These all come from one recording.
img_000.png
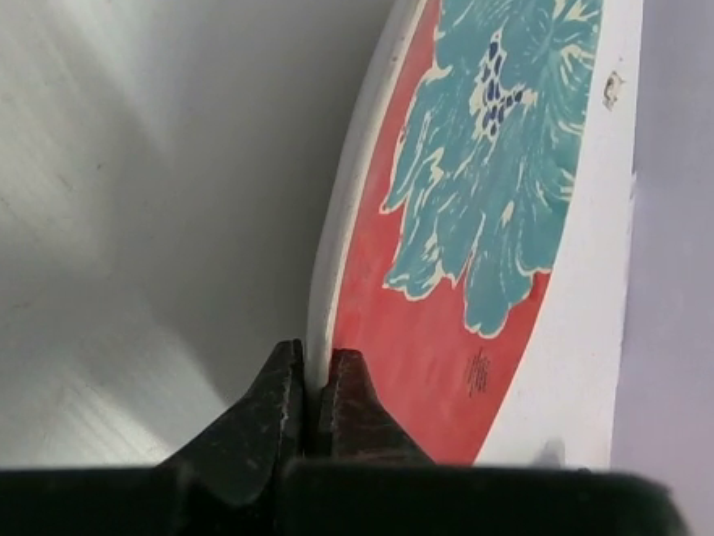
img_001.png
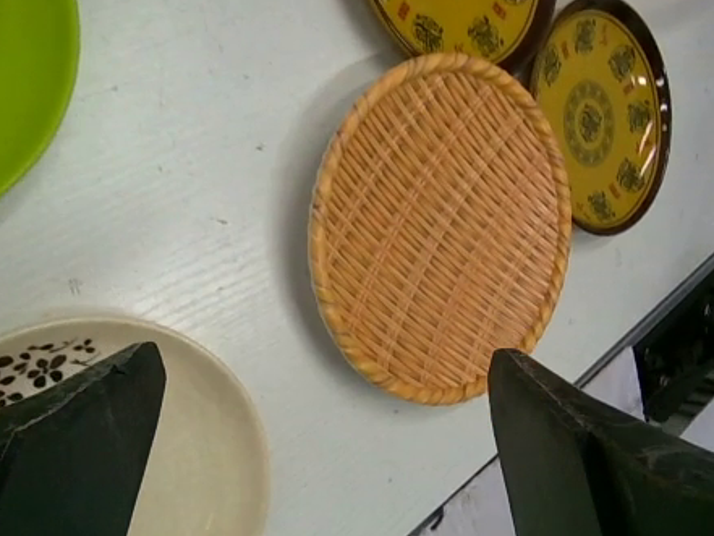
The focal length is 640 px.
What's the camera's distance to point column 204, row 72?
Around 0.268 m.
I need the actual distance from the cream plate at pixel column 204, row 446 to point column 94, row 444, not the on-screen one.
Around 0.166 m.
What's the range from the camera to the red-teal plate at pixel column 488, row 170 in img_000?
Around 0.215 m.
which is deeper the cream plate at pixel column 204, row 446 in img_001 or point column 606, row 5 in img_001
Point column 606, row 5 in img_001.
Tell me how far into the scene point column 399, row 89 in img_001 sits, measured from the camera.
Around 0.300 m.
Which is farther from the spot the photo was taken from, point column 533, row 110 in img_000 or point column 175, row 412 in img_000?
Point column 533, row 110 in img_000.
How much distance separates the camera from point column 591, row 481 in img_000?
Around 0.034 m.
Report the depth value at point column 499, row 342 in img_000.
Around 0.256 m.
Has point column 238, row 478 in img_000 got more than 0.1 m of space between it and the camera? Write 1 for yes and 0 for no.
0
